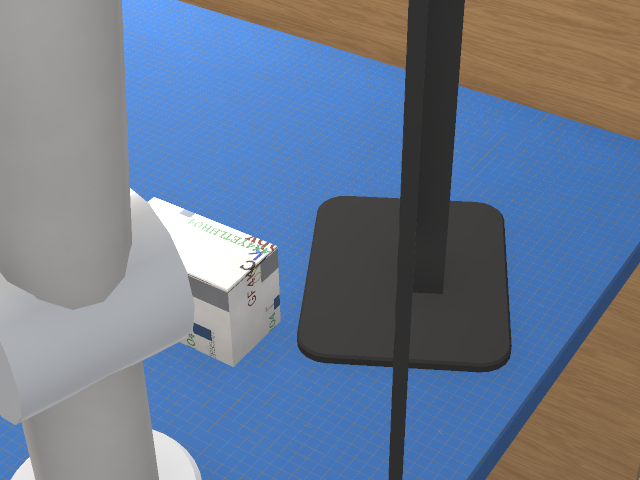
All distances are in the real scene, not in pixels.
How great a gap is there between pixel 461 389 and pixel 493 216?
21.6 centimetres

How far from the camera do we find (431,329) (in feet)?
2.956

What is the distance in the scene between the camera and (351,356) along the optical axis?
0.878 m

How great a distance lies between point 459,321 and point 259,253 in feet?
0.566

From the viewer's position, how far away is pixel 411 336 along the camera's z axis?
0.895 metres

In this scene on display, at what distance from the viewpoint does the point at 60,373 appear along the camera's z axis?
593 millimetres

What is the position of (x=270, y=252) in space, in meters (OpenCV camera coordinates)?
(-0.038, 0.010, 0.871)

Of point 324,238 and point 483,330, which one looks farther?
point 324,238

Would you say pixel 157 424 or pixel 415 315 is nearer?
pixel 157 424

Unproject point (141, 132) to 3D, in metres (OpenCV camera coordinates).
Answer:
(-0.184, -0.111, 1.162)

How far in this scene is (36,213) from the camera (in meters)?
0.541

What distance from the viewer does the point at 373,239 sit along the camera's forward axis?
997mm

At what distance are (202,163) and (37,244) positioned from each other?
56.5 cm

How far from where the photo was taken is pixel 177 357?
0.892m

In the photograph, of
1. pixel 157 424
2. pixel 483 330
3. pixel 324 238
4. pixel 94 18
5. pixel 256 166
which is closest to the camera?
pixel 94 18

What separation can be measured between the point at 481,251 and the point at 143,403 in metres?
0.400

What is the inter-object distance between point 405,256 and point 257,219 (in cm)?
48.3

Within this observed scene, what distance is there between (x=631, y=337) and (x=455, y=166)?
33.4cm

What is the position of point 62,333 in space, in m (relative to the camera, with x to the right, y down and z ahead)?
(-0.134, 0.049, 0.587)

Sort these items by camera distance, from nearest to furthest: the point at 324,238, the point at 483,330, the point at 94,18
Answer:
the point at 94,18, the point at 483,330, the point at 324,238

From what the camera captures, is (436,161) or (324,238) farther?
(324,238)

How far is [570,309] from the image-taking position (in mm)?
934

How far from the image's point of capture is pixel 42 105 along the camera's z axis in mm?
498
